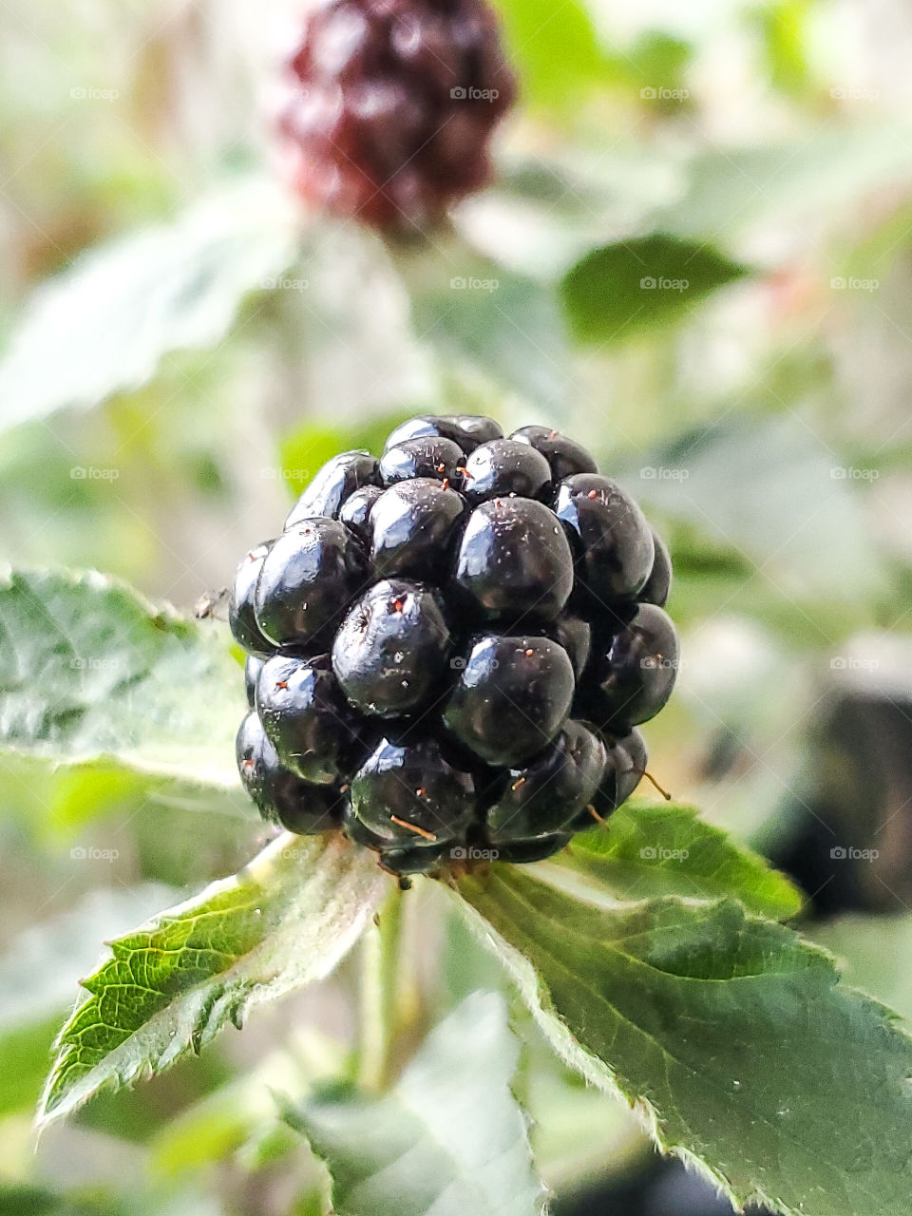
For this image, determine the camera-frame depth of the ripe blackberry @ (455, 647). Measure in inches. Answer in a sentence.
The distance between the lens and the ripe blackberry @ (455, 647) is 2.6 in.
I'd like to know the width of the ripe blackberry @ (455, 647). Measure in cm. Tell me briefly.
In reality, the ripe blackberry @ (455, 647) is 1.9 cm wide.
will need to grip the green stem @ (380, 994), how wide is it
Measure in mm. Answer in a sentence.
To grasp the green stem @ (380, 994), the gripper must open about 2 mm.
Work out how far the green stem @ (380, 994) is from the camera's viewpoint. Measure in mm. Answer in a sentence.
The estimated depth of the green stem @ (380, 994) from the camera is 81 mm.
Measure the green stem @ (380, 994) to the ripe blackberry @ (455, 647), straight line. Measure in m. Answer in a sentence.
From the green stem @ (380, 994) to the ripe blackberry @ (455, 647) it is 0.023 m.
